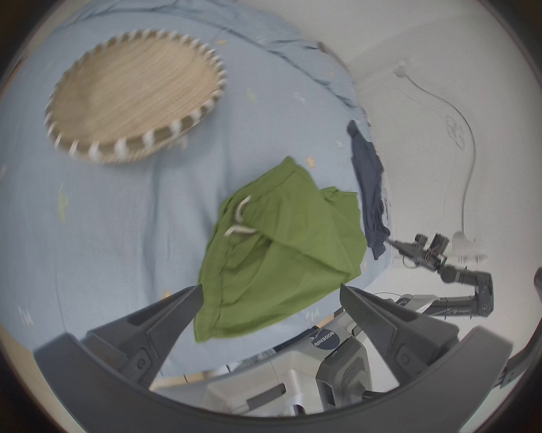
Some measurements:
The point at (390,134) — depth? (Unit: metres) That's 0.746 m.
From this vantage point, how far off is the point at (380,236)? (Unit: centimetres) 57.3 cm, roughly.
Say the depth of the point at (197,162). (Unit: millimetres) I'd say 215 mm.
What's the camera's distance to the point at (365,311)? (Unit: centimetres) Estimated at 6.2 cm.
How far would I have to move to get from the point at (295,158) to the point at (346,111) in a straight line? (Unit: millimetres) Roughly 596 mm.
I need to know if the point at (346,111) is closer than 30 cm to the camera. no
